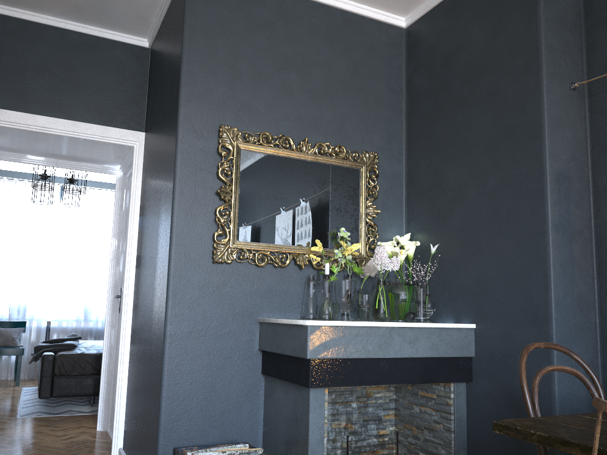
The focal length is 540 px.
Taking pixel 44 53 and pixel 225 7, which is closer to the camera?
pixel 225 7

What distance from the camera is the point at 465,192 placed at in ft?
9.96

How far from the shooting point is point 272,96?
3.20 meters

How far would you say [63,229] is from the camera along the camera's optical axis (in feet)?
25.8

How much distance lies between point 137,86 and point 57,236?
500 centimetres

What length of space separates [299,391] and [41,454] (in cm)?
222

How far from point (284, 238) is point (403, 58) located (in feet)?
5.09

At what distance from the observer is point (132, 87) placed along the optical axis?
3.99 m

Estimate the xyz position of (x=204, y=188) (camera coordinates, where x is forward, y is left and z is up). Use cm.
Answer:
(295, 54, 21)

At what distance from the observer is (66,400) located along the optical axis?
19.1 feet

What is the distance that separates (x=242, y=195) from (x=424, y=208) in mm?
1135

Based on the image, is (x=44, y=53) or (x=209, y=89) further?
(x=44, y=53)

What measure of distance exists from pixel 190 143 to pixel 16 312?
585cm

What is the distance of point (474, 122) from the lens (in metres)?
3.02

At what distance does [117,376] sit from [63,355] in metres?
1.88

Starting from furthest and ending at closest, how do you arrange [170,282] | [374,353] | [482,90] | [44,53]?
[44,53] > [482,90] > [170,282] > [374,353]

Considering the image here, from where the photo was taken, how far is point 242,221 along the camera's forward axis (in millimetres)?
2995

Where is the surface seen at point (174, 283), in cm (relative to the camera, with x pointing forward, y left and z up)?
(281, 67, -29)

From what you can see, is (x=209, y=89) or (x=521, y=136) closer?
(x=521, y=136)

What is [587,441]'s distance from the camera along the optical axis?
1.25 metres

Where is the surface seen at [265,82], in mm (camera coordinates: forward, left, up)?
(3194, 224, 855)

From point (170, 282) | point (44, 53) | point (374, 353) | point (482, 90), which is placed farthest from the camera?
point (44, 53)

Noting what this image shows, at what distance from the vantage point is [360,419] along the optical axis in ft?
10.3
